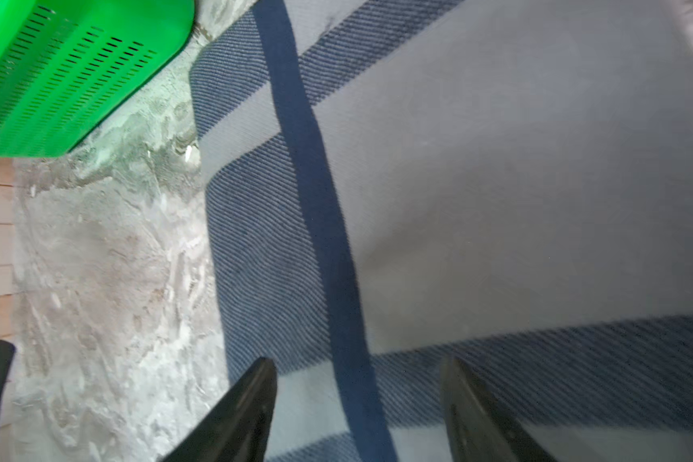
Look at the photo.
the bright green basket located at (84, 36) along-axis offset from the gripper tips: 16.2 cm
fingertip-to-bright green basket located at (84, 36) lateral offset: left 20.0 cm
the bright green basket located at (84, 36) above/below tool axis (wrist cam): up 11.0 cm
